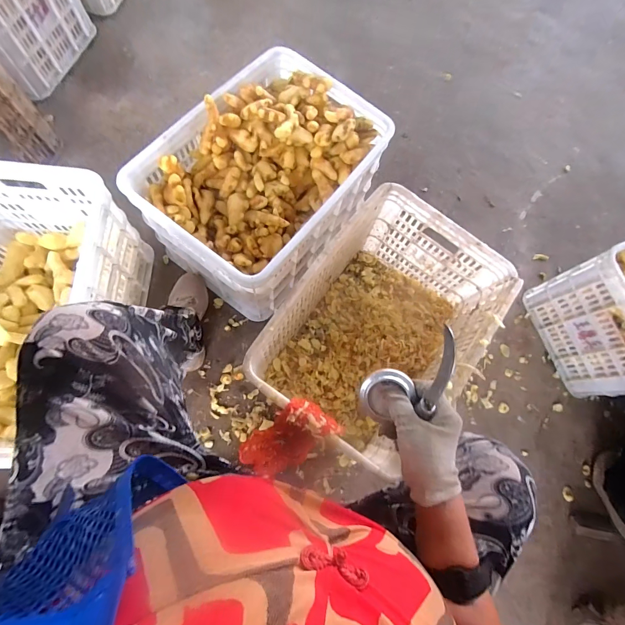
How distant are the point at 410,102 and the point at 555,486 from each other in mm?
1235

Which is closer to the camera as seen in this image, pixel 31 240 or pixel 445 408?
pixel 445 408

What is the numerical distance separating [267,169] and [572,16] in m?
1.42

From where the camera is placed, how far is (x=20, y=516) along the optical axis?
13.22 inches

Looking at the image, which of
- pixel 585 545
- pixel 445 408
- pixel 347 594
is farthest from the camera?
pixel 585 545

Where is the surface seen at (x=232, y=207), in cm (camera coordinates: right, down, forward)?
(-18.8, -24.6, 79.3)

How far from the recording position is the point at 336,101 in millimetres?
817

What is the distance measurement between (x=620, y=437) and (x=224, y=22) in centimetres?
188.8

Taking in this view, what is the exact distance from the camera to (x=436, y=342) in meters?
0.83

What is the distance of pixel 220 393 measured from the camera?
86.4cm

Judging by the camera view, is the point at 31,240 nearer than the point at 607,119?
Yes

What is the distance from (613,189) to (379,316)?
956 mm

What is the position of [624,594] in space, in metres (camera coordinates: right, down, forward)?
(0.669, 0.605, 0.660)

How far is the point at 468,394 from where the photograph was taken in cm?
88.7

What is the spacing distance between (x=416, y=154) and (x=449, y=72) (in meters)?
0.36

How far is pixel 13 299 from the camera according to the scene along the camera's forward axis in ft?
3.13

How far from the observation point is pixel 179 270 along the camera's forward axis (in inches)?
39.93

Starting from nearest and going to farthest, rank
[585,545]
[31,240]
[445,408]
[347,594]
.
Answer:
[347,594] < [445,408] < [585,545] < [31,240]

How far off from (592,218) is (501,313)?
70.8 centimetres

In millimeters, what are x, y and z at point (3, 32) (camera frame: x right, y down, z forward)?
(-887, -801, 1006)

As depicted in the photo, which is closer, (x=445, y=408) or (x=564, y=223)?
(x=445, y=408)

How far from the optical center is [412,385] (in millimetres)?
374

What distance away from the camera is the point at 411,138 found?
1.08 m
